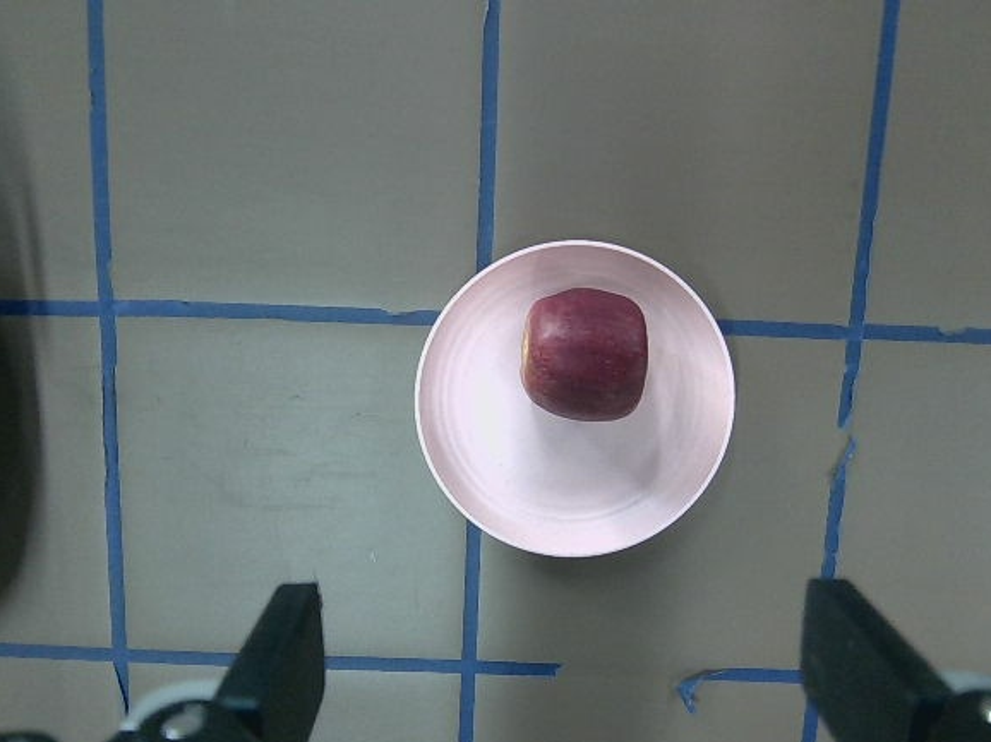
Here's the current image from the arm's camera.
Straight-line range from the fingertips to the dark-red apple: 11.1 in.
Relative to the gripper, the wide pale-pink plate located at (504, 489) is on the left.
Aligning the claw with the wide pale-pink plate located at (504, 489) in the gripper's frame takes 0.7 in to the left and 3.4 in down.
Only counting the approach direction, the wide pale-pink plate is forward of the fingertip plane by 13.8 in.
